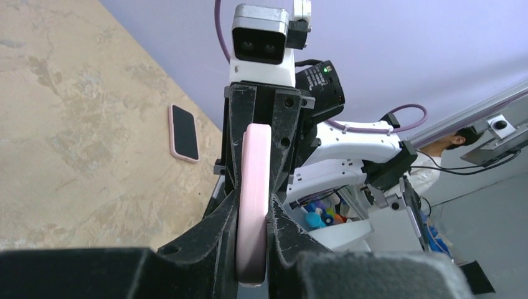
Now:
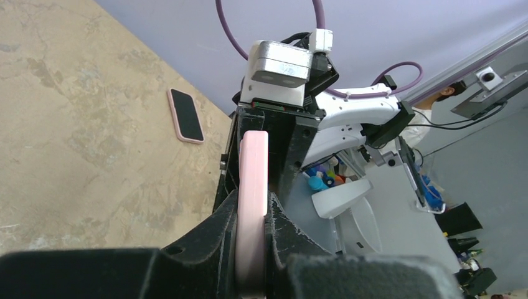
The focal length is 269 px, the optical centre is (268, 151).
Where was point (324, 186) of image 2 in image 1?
[322, 224]
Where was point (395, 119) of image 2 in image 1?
[396, 158]
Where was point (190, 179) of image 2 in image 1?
[177, 198]
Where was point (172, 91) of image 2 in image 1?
[174, 107]
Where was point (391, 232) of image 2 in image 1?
hidden
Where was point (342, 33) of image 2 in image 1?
[350, 67]
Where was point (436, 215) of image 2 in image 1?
hidden
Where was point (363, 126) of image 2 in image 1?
[364, 162]
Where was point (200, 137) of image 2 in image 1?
[195, 157]
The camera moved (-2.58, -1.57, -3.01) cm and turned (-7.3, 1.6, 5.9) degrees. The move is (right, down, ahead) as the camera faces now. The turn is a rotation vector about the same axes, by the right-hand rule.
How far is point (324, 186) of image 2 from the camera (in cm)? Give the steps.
In image 1: (322, 224)
Lens distortion: small
Without the rotation = (322, 224) rotated by (7.3, -1.6, -5.9) degrees = (318, 183)
Parallax in x = 318 - 324 = -6 px, too small to triangulate
Depth by eye ~ 101.3 cm
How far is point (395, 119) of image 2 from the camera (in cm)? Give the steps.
In image 1: (396, 158)
Lens distortion: small
Without the rotation = (396, 158) rotated by (7.3, -1.6, -5.9) degrees = (386, 111)
Parallax in x = 386 - 395 = -9 px, too small to triangulate
Depth by eye ~ 49.3 cm
